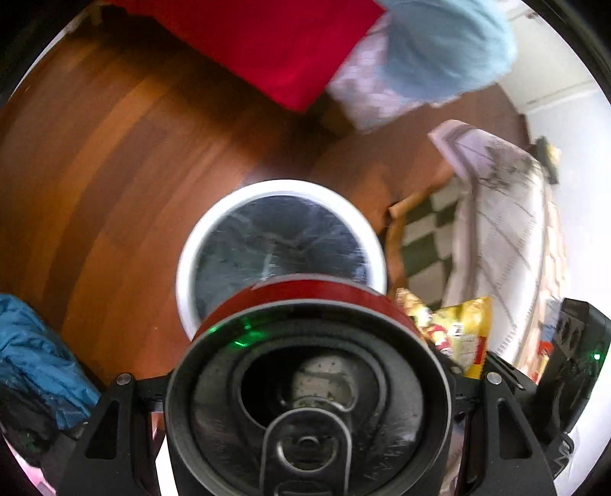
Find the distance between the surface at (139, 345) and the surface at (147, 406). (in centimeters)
52.2 cm
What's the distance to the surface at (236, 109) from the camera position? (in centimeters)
50.1 cm
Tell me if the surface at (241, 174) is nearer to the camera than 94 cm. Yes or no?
yes
